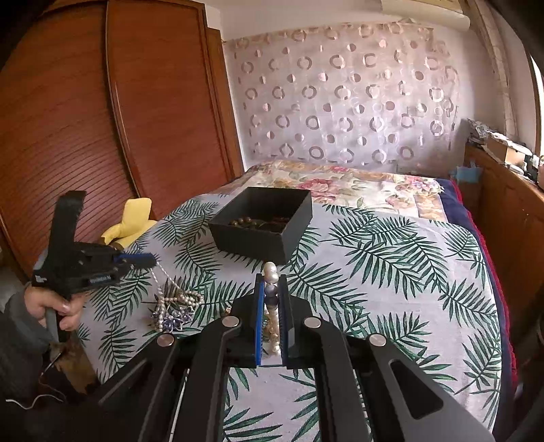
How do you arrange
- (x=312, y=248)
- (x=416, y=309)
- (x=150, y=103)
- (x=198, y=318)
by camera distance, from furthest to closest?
(x=150, y=103) → (x=312, y=248) → (x=198, y=318) → (x=416, y=309)

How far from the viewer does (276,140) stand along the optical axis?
2178 millimetres

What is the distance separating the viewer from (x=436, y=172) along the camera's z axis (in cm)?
154.6

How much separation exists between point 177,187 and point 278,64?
65.57 inches

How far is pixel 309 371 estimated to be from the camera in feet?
0.542

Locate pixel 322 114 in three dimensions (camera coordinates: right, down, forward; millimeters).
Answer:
(511, -1129, 1808)

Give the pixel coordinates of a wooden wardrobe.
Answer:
(102, 119)

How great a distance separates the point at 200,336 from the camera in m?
0.070

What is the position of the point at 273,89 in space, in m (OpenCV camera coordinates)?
(0.026, -1.452, 1.843)

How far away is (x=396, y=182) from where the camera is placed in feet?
3.648

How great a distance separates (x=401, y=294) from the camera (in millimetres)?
212

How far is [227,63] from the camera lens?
1.817 metres

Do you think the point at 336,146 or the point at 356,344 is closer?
the point at 356,344

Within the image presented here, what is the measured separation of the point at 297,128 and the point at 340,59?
2.914 feet

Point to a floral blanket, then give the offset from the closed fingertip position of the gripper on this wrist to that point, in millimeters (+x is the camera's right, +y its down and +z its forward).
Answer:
(340,184), offset (417, -306, 1066)

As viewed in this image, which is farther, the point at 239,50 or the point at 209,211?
the point at 239,50

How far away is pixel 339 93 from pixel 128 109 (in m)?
1.763

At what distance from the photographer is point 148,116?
31.81 inches

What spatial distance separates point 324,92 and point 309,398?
2172 mm

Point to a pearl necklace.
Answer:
[271,270]
